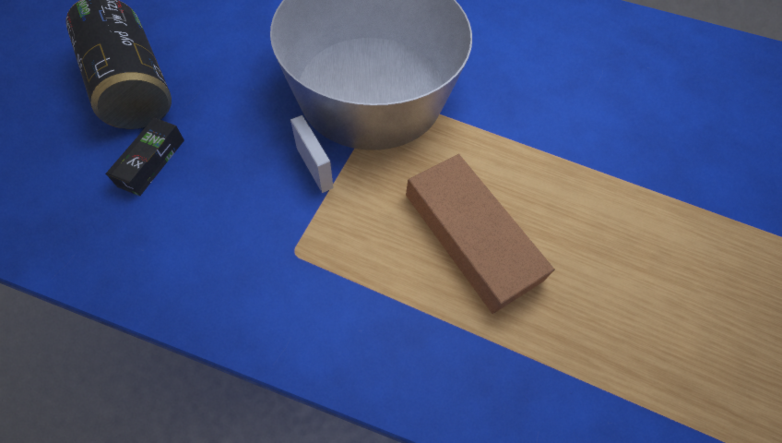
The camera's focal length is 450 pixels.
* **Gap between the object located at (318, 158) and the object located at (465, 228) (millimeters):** 67 millimeters
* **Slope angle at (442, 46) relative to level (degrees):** 79 deg
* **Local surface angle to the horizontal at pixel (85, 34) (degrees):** 24 deg
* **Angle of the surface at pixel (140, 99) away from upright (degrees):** 0 deg
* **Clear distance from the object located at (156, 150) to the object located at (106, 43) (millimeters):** 11 millimeters
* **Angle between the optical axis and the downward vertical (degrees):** 29 deg
